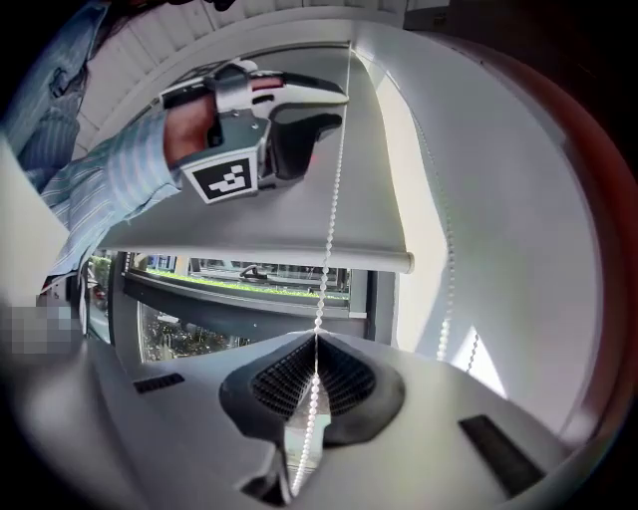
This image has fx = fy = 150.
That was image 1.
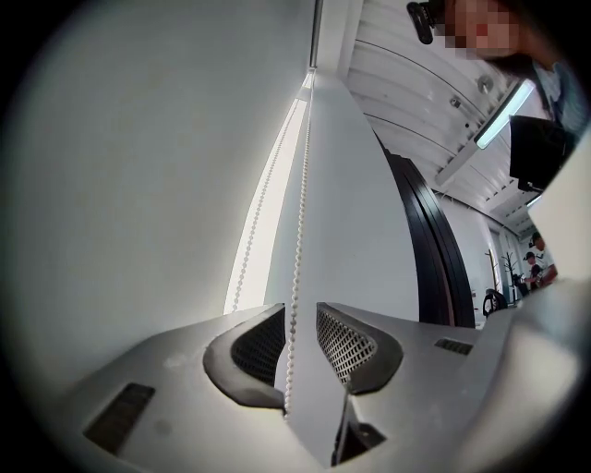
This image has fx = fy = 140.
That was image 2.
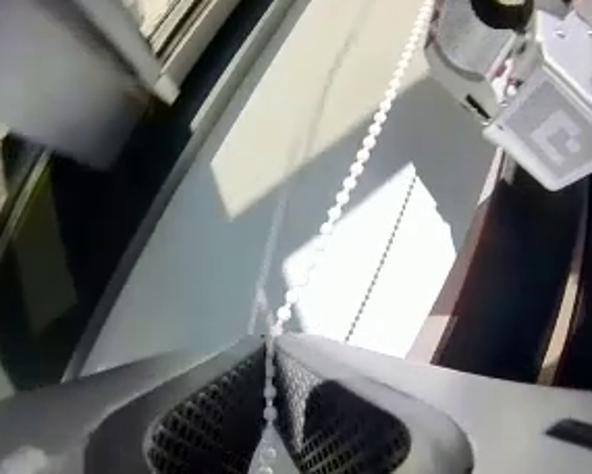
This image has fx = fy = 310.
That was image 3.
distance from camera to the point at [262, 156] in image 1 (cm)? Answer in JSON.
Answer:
{"value_cm": 10.7}
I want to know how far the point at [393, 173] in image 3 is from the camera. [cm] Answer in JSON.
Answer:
{"value_cm": 27.5}
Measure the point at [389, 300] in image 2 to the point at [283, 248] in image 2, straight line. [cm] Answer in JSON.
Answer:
{"value_cm": 13.1}
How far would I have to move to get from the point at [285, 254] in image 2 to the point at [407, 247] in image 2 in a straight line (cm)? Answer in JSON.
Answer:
{"value_cm": 15.9}
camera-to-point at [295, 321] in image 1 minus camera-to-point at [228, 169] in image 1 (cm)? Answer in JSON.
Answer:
{"value_cm": 18.0}
